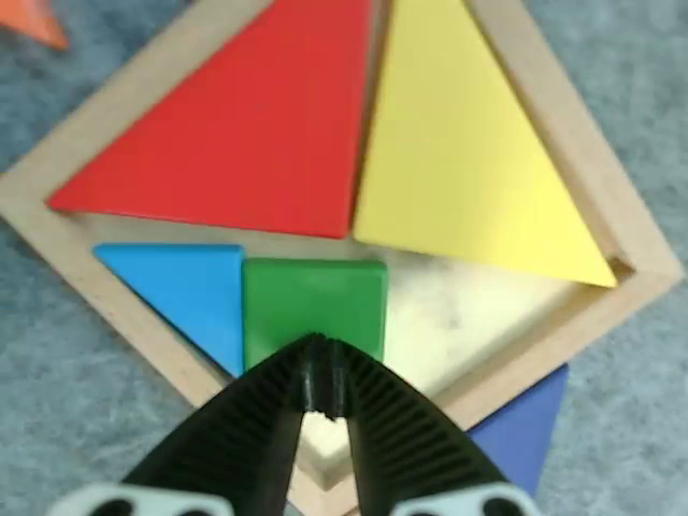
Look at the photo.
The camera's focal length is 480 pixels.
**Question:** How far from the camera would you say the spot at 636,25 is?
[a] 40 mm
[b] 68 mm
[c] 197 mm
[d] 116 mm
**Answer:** d

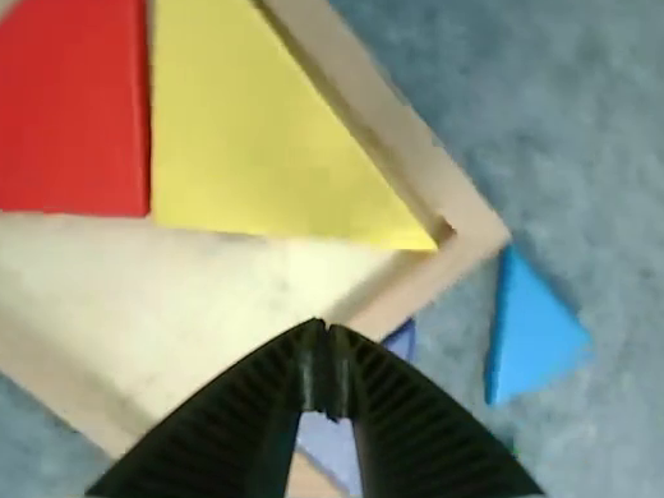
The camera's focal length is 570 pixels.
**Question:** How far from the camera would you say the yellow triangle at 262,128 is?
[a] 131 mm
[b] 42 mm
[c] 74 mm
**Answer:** a

